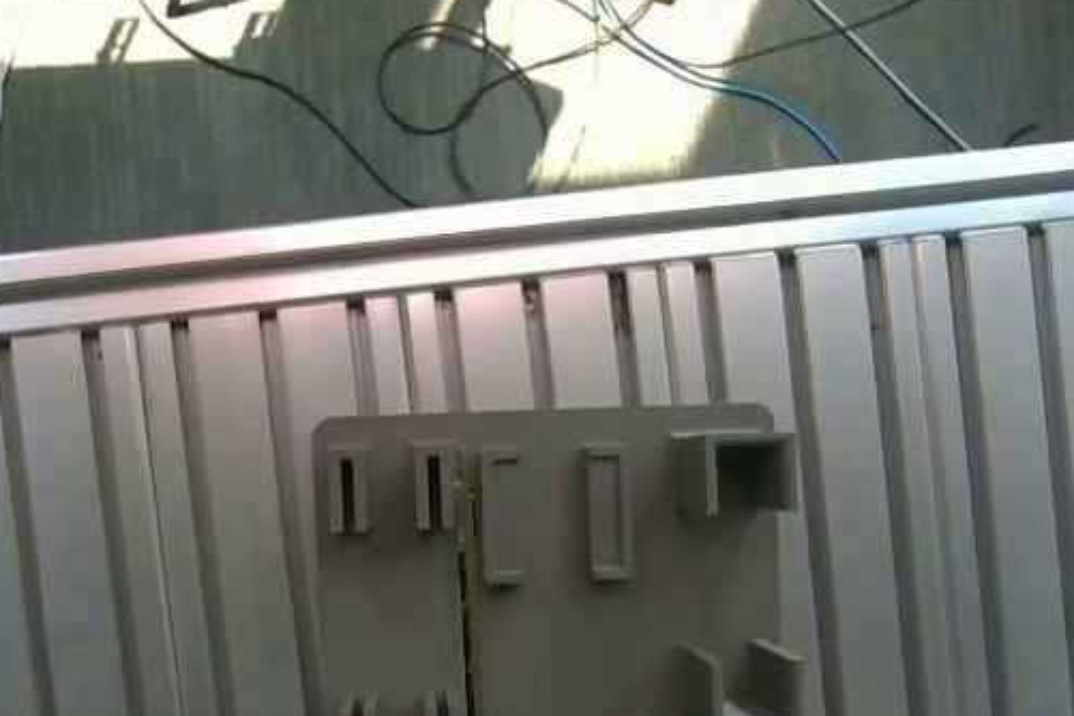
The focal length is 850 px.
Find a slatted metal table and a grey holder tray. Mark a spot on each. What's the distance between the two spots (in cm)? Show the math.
Slatted metal table: at (69, 639), depth ~ 37.9 cm
Grey holder tray: at (646, 663), depth ~ 38.0 cm
Gap in the image plane ~ 25.8 cm
Depth gap = 38.0 - 37.9 = 0.1 cm
Total distance = sqrt(gap in the image plane**2 + depth gap**2) = sqrt(25.8**2 + 0.1**2) = 25.8 cm
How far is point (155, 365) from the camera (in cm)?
37.9
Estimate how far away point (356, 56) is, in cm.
120.8
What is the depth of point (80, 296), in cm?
37.7
